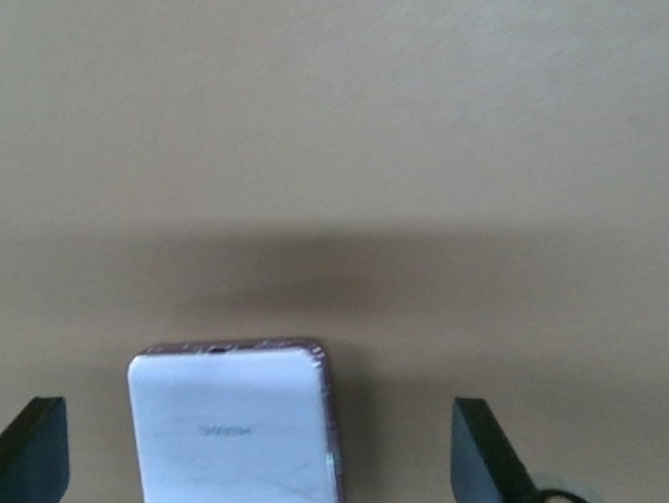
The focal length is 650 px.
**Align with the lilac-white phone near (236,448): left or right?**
Left.

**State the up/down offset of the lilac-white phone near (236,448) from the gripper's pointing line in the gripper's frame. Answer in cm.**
Move 4.6 centimeters down.

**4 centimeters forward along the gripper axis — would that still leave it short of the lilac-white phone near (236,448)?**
yes

